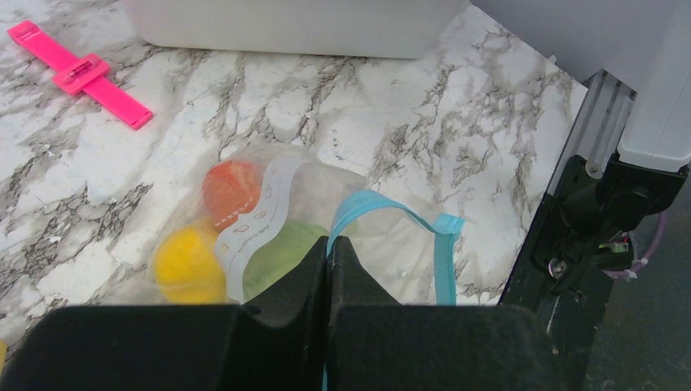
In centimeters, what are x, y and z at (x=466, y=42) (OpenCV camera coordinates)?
(18.4, -24.6, 54.9)

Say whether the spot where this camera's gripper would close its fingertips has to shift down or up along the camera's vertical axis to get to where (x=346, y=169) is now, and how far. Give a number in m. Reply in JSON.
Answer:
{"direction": "up", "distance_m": 0.055}

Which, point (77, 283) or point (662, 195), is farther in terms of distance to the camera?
point (662, 195)

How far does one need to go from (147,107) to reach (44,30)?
0.459 feet

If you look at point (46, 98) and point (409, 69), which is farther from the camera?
point (409, 69)

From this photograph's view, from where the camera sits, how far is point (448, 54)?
1.734ft

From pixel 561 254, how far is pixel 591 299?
0.07 meters

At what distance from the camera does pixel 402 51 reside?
474 millimetres

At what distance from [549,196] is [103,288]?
528 mm

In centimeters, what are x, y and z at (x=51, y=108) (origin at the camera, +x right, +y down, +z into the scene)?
(-29.9, -9.2, 35.1)

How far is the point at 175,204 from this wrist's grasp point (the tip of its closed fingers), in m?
0.26

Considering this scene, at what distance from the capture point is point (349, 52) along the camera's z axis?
0.46 metres

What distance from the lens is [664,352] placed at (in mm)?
434

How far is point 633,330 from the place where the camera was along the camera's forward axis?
17.09 inches

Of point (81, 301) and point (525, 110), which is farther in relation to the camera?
point (525, 110)

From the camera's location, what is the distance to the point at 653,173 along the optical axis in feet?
1.10

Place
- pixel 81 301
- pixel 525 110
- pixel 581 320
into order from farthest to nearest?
pixel 525 110, pixel 581 320, pixel 81 301

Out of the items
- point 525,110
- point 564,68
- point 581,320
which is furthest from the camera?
point 564,68

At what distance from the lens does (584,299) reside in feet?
1.42

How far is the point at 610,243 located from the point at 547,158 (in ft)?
0.46

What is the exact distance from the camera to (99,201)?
0.33 m

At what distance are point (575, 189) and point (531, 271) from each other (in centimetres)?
14.9

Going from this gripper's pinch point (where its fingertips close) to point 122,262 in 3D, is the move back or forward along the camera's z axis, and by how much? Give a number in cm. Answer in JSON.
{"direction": "forward", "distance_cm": 17.0}

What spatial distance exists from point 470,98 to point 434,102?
0.202 ft

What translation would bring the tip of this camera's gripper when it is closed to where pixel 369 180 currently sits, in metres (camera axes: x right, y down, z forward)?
(0.032, -0.041, 0.268)

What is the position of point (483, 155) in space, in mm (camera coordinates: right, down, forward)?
(182, -59, 475)

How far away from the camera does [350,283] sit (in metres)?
0.09
